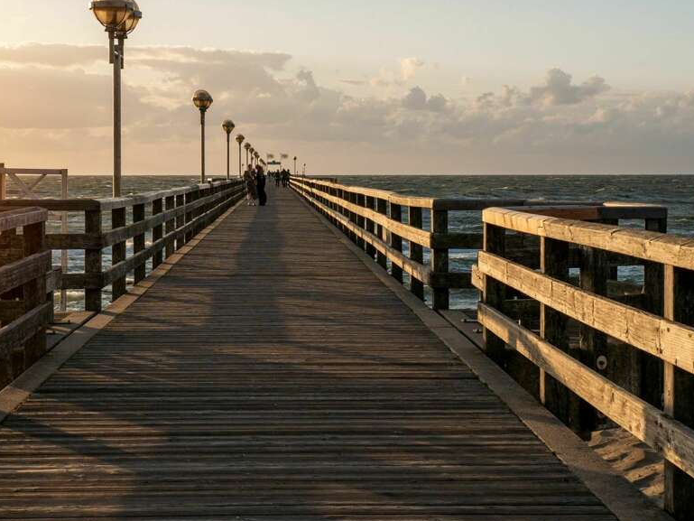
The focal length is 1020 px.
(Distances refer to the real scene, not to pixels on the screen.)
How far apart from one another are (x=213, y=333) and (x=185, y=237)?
1051 cm

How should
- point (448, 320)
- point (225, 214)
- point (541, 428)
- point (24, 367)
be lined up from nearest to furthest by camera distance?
point (541, 428)
point (24, 367)
point (448, 320)
point (225, 214)

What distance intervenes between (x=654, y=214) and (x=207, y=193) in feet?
58.7

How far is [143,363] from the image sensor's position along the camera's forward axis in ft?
25.0

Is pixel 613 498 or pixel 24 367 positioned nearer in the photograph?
pixel 613 498

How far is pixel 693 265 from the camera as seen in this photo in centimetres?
384

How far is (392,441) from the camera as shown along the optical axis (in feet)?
18.2

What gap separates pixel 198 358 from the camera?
25.8 ft

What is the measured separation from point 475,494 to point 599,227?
55.8 inches

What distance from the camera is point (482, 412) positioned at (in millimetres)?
6163

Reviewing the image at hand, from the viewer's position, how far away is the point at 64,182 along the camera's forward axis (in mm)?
20330

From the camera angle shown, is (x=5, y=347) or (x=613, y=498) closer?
(x=613, y=498)

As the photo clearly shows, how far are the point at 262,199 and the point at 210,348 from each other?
32.0m

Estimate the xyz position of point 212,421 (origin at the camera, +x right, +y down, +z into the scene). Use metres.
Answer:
(-0.77, 0.91, 5.91)

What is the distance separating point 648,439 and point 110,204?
22.4 ft

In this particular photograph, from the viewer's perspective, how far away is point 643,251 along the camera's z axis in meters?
4.27

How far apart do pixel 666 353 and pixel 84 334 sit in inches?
231

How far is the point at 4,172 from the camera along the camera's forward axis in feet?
62.6

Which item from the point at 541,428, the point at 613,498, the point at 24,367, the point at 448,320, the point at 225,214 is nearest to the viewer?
the point at 613,498

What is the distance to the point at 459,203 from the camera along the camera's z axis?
9.93m

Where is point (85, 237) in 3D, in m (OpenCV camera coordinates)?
(-2.46, -0.22, 9.54)

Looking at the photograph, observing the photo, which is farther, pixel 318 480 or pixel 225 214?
pixel 225 214

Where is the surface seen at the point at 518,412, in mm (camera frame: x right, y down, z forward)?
(988, 870, 6023)
